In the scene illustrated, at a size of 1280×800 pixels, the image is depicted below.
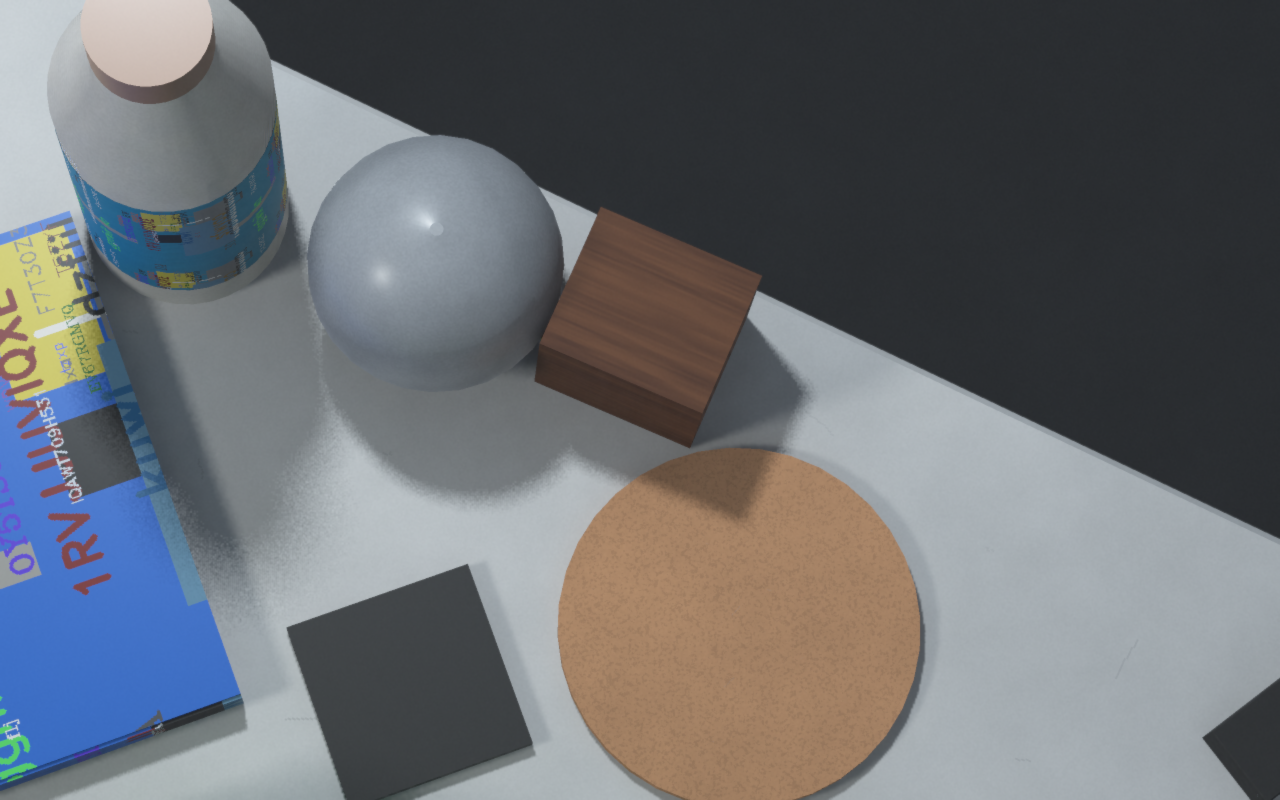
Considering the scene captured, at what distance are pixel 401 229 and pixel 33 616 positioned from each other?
141 millimetres

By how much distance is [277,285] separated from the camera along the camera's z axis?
0.95 m

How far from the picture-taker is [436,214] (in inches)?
35.14

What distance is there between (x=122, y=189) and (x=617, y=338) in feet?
0.45

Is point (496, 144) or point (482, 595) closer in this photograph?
point (482, 595)

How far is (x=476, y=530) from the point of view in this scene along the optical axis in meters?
0.94

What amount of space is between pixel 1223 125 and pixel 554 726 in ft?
2.90

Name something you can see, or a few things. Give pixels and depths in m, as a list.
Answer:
- bottle [172,143]: 0.837 m
- block [645,327]: 0.914 m

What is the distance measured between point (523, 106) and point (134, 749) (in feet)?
2.70

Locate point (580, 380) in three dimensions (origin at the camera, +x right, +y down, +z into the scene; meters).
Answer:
(-0.016, -0.005, 0.930)

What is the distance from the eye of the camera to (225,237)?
35.46 inches

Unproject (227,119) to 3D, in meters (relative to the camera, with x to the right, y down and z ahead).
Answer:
(-0.098, -0.066, 0.842)

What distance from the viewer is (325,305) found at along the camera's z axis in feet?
2.98

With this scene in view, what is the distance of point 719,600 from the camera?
938 millimetres

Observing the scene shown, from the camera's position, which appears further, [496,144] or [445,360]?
[496,144]

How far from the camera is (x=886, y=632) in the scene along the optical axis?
939mm

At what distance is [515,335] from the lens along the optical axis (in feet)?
2.98

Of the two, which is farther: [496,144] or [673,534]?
[496,144]
